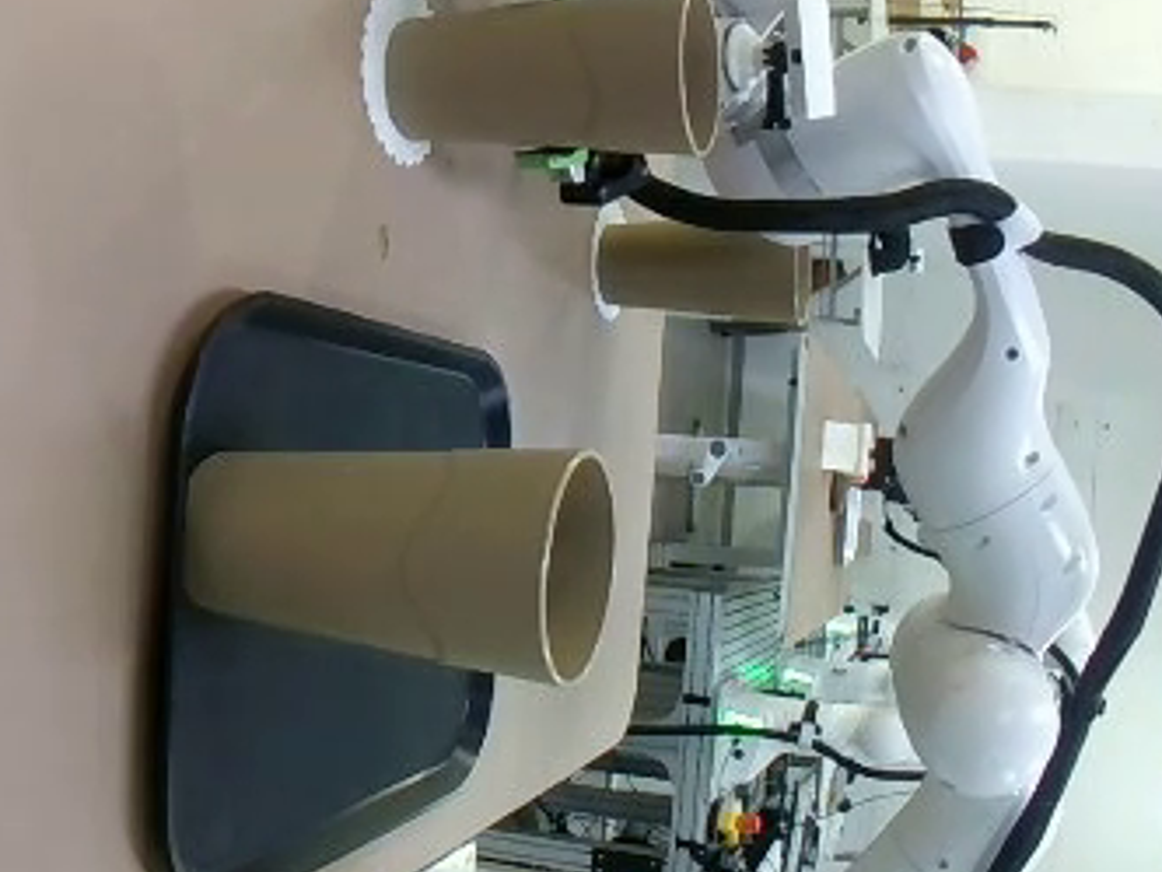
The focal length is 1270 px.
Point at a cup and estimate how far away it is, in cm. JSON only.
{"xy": [470, 558], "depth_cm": 42.7}
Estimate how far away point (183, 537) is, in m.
0.482
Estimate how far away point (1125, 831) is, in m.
4.169
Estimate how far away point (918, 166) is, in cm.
69.4
